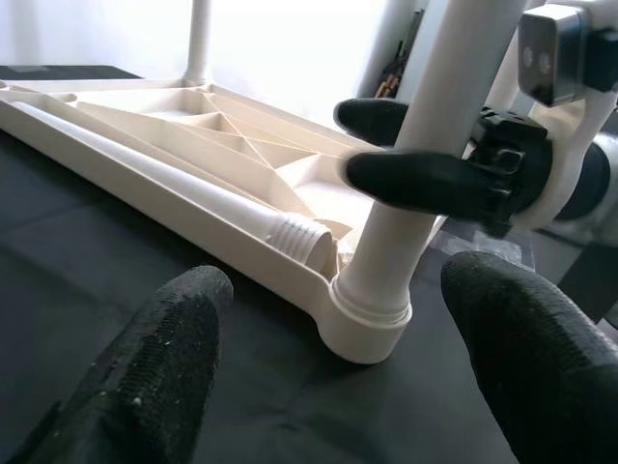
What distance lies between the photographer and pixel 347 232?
300 millimetres

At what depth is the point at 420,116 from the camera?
0.18 metres

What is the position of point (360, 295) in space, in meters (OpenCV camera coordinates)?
(0.027, 0.036, 0.229)

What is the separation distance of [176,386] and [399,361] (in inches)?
8.57

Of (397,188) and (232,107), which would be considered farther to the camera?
(232,107)

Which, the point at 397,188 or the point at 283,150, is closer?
the point at 397,188

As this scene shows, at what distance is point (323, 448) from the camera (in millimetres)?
194

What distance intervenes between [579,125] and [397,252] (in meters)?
0.10

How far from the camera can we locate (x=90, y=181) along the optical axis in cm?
35.9

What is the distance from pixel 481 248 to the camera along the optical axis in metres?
0.42

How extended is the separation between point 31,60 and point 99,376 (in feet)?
2.71

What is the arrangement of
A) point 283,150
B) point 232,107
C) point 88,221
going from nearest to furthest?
point 88,221, point 283,150, point 232,107

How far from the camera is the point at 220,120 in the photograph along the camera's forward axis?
1.731ft

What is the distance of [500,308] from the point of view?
7.6 cm

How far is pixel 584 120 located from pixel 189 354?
196 mm

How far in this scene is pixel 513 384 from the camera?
0.07 m

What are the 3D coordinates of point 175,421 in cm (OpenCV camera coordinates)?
(-2.3, 3.1, 6.5)

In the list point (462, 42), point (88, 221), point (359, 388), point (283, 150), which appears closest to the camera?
point (462, 42)

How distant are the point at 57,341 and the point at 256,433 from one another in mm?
119

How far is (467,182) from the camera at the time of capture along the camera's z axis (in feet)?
0.58

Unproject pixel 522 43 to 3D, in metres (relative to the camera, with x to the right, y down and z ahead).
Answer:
(0.102, -0.093, 0.189)

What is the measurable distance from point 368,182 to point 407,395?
0.14 meters

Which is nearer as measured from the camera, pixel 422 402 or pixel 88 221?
pixel 422 402
